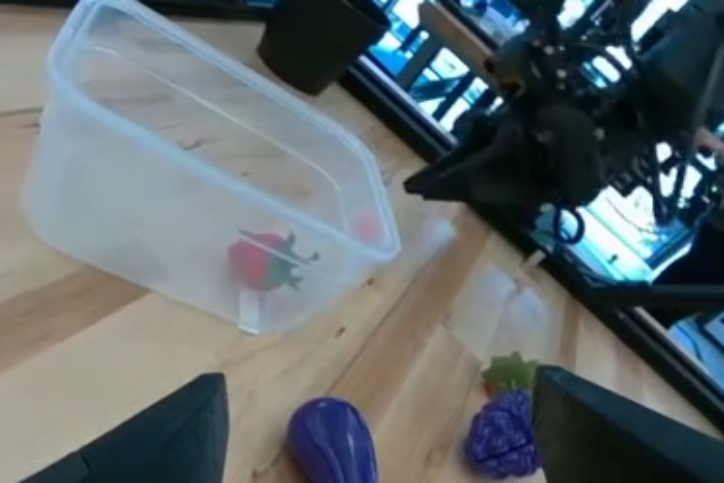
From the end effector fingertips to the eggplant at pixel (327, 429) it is 7 inches.
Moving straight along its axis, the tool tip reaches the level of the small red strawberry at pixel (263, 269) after 7 inches.
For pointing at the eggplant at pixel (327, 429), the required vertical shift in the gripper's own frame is down.
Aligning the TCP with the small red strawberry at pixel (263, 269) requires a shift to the left.
